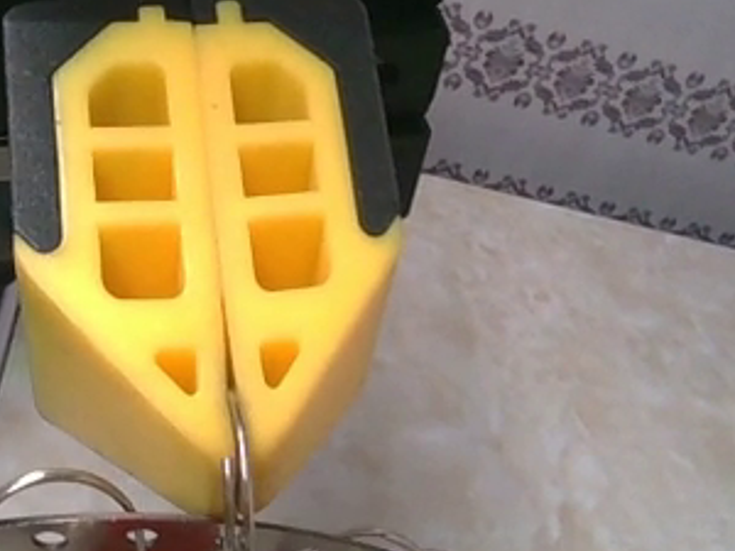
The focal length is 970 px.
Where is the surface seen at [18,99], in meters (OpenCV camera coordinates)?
(-0.046, -0.023, 0.122)

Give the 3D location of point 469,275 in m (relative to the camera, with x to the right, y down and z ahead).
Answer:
(0.066, 0.000, 0.658)

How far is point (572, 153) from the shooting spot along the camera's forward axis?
0.816 m

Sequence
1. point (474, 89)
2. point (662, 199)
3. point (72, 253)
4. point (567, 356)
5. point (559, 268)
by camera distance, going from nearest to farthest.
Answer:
point (72, 253) → point (567, 356) → point (559, 268) → point (474, 89) → point (662, 199)

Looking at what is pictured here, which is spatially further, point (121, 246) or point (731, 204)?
point (731, 204)

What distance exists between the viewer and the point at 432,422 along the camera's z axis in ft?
1.801

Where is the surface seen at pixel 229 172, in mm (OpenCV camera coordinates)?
(-18, -13, 124)

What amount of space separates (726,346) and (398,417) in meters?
0.286

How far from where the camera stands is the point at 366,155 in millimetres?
130

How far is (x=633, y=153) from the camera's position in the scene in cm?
82.3

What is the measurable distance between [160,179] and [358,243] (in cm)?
2.8

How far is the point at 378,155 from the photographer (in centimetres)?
13.1

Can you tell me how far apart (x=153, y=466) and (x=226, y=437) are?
15 mm

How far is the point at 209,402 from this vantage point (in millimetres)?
113

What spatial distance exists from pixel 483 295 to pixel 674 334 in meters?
0.145

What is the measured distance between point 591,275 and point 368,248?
605 millimetres

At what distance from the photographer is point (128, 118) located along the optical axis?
0.133 m

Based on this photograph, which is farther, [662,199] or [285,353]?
[662,199]

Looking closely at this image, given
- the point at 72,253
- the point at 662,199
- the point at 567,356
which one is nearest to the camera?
the point at 72,253

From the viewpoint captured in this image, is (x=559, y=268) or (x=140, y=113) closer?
(x=140, y=113)

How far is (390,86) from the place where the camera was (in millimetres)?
177

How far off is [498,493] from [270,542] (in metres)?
0.430

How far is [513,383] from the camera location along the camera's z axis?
1.957 feet
